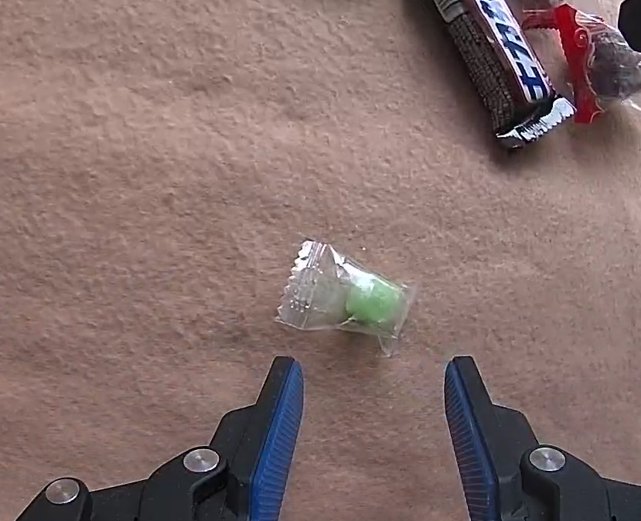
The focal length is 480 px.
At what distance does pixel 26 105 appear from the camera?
0.382 feet

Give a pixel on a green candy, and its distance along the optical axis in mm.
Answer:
(349,300), 138 mm

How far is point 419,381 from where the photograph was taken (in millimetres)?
145

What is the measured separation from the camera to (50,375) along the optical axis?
0.11 m

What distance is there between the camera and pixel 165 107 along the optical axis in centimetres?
13.2

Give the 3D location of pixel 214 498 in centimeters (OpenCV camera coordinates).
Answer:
(-2.0, 4.2, 7.5)

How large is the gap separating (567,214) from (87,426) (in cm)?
18.7

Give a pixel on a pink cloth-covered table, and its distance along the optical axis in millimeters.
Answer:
(74, 167), 120 millimeters

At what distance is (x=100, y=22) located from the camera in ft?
0.41

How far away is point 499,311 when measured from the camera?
0.16 m

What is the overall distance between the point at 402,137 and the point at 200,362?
96 millimetres

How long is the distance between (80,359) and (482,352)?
0.413ft

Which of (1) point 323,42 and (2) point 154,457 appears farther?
(1) point 323,42

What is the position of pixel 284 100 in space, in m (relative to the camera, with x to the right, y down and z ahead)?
(-0.012, -0.050, 0.144)

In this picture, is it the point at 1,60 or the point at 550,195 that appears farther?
the point at 550,195

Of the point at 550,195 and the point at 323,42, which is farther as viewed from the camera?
the point at 550,195

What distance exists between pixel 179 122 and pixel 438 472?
0.450 ft

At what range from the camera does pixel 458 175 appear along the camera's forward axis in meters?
0.16

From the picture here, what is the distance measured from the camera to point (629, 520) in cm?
5.9
